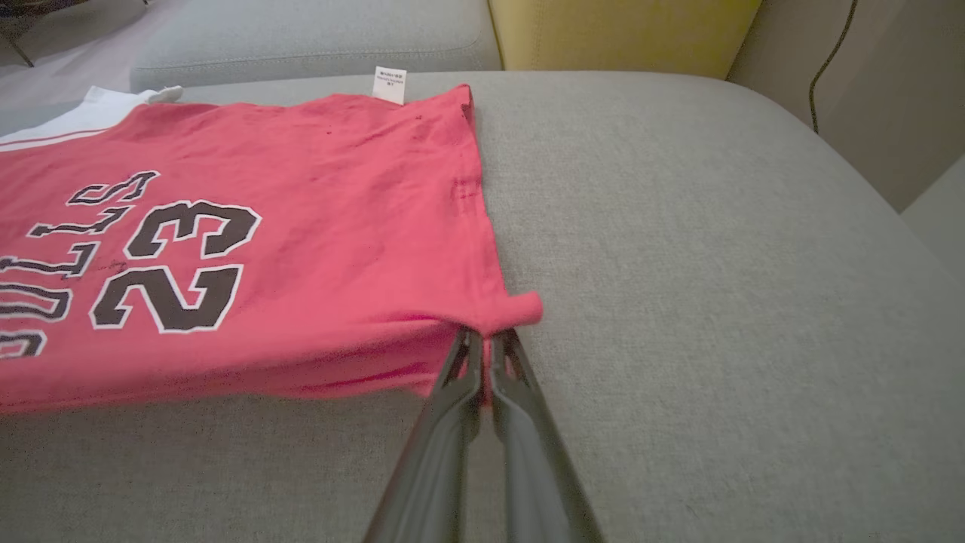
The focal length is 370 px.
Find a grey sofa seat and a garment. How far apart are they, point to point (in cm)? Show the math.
Grey sofa seat: at (292, 38), depth ≈ 51.2 cm
Garment: at (249, 243), depth ≈ 21.5 cm
Gap across the image ≈ 36.1 cm
Depth gap = 51.2 − 21.5 = 29.7 cm
Straight-line distance = √(gap across the image² + depth gap²) = √(36.1² + 29.7²) = 46.7 cm
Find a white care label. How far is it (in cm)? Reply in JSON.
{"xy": [390, 78], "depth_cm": 30.9}
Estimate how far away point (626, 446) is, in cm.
16.8
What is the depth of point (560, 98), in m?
0.333
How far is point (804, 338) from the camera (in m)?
0.194
